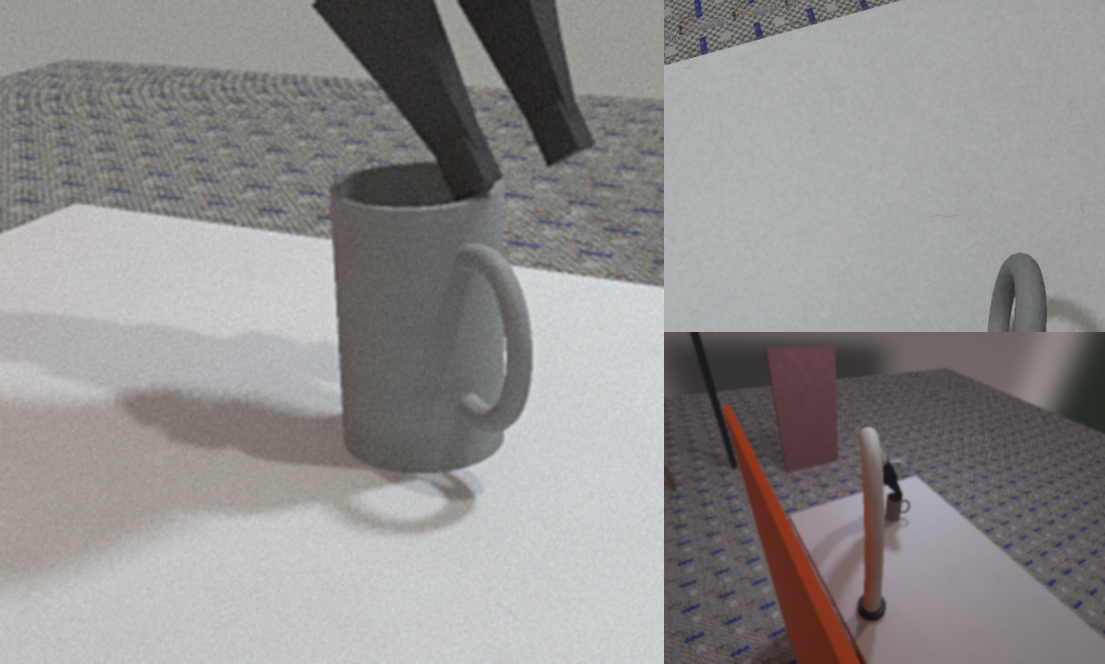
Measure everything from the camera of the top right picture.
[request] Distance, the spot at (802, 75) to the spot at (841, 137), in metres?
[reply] 0.060 m
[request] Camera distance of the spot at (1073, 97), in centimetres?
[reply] 26.5 cm
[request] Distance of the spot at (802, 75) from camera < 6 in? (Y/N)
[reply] N
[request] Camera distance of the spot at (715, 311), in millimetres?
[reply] 227 mm
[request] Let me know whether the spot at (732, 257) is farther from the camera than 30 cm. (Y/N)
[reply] N
